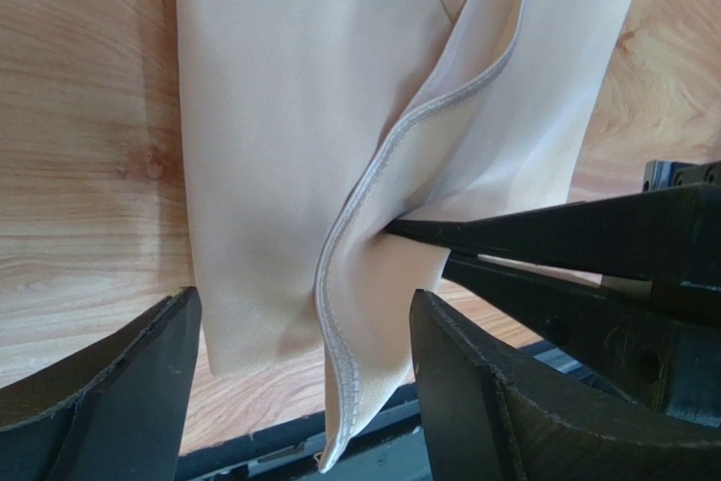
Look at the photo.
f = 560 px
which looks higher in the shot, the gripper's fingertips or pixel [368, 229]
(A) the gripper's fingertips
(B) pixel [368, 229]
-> (B)
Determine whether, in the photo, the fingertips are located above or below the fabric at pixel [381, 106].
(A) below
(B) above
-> (A)
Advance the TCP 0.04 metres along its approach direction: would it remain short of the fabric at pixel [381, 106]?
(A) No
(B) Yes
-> (B)
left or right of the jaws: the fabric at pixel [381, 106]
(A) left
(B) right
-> (B)
